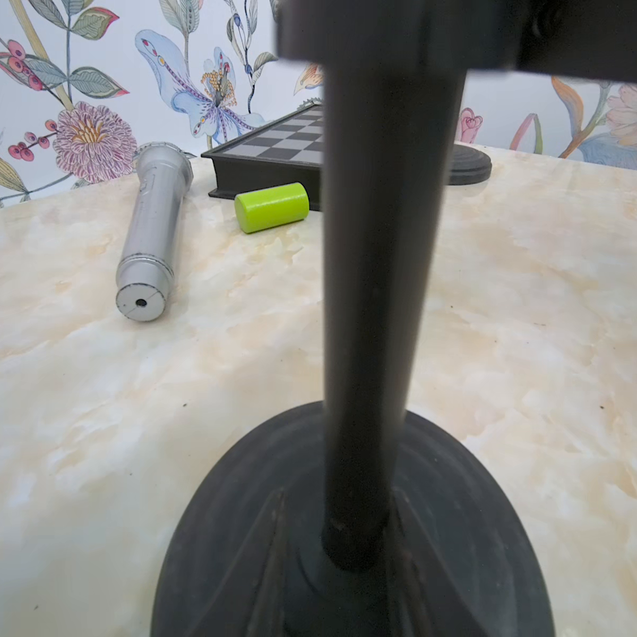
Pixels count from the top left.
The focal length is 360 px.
1. Length of the green cylinder at pixel x=274, y=206 (longest side)? Reply in plain English.
Approximately 6.3 cm.
